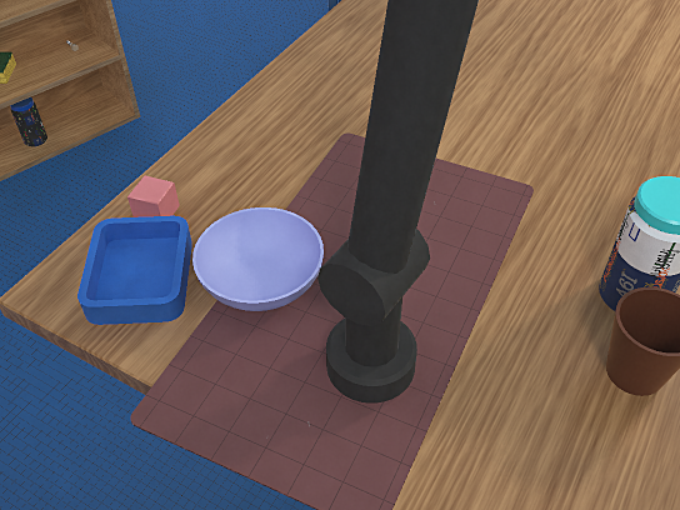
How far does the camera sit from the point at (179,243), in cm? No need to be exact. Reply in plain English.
Depth: 75 cm.

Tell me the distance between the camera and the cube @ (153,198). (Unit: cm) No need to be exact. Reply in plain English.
Roughly 79 cm.

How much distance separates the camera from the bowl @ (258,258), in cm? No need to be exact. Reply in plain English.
Maybe 77 cm.

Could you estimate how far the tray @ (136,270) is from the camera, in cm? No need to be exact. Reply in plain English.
The tray @ (136,270) sits about 76 cm away.

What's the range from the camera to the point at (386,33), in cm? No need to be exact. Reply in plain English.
Estimated at 41 cm.

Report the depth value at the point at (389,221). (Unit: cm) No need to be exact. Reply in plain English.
That's 50 cm.

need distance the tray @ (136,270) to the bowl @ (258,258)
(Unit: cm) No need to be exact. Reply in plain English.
approx 12 cm

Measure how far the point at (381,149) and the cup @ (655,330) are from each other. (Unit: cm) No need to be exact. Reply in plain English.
Looks like 36 cm.

